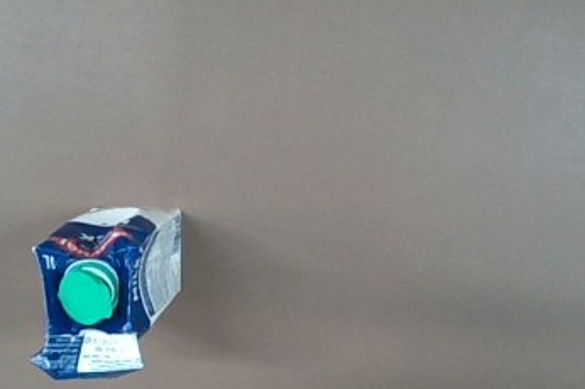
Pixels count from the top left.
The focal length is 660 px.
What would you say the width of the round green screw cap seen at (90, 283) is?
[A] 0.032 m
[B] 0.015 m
A
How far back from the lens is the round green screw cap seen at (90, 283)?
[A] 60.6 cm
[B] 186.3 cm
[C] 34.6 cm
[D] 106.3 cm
C
